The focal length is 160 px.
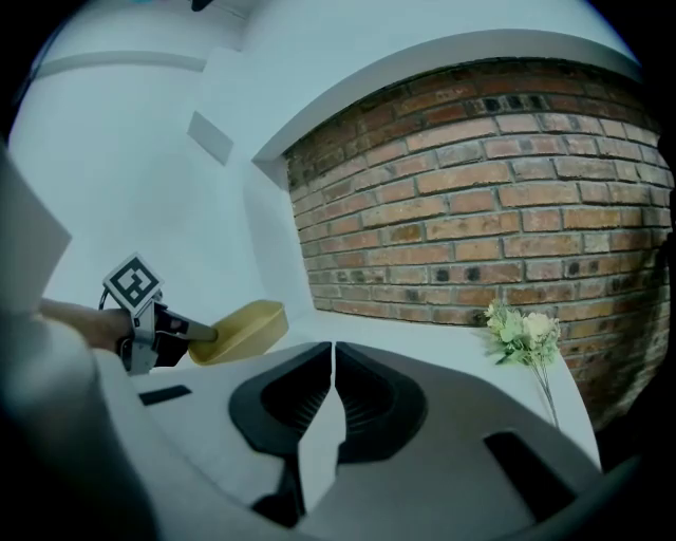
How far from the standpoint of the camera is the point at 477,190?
0.903 ft

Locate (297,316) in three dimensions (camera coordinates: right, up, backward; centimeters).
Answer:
(-16.3, -20.4, -64.0)

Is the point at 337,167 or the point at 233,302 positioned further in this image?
the point at 233,302

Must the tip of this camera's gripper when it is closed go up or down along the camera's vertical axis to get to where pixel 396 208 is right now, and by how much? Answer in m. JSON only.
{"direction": "up", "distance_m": 0.213}

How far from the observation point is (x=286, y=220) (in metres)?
0.622

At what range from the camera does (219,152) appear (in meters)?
0.483

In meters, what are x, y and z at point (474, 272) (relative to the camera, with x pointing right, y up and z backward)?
(0.340, -0.011, -0.320)

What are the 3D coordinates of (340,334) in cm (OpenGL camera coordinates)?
(1.3, -20.8, -47.3)

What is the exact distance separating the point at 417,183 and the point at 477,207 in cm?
15.8

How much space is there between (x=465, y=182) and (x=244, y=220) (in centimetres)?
66.2

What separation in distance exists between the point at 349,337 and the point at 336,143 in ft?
2.034

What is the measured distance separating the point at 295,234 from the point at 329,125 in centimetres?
43.2

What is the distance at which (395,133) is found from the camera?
13.51 inches

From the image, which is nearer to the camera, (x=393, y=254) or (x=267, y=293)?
(x=393, y=254)

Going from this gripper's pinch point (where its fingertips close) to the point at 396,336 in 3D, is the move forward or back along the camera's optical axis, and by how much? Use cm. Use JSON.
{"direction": "forward", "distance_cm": 29.8}

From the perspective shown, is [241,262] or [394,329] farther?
[241,262]

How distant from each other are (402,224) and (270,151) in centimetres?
53.2

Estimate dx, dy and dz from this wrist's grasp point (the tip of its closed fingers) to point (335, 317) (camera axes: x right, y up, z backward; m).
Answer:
(0.003, -0.137, -0.484)

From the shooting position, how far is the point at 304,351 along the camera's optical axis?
91mm

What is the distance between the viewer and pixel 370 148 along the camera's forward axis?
15.55 inches

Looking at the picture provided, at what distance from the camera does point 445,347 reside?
1.028ft

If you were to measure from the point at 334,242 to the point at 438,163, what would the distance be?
0.391 metres

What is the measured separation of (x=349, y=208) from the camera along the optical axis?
19.12 inches

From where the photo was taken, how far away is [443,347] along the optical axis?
1.032 feet

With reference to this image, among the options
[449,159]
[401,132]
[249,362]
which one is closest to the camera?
[249,362]

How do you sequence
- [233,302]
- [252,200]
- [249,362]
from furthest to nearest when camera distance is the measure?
[233,302]
[252,200]
[249,362]

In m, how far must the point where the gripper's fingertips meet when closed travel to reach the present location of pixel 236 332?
0.257
